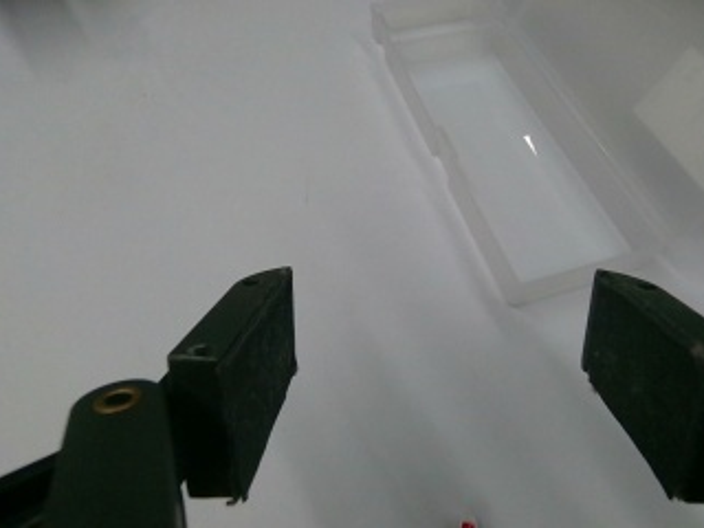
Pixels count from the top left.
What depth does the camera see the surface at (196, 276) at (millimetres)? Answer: It's 220 mm away.
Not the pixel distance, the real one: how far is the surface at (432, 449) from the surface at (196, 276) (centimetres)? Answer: I get 12.6 cm.
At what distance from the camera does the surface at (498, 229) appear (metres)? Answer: Close to 0.223 m.
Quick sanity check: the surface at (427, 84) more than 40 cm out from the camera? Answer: No.
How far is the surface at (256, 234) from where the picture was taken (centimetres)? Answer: Close to 23.0 cm.
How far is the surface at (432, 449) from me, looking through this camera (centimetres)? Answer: About 17.3 cm from the camera.
